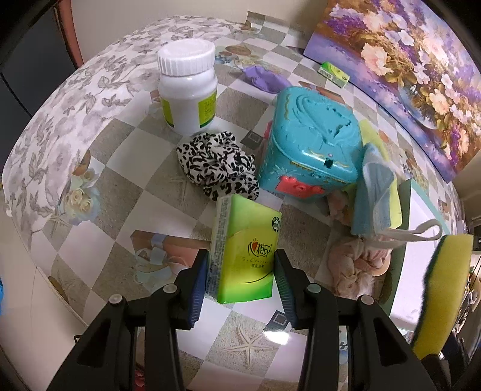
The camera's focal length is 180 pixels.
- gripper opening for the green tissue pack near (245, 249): 41 millimetres
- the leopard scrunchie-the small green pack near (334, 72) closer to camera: The leopard scrunchie
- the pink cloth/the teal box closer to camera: The teal box
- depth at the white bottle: 131 millimetres
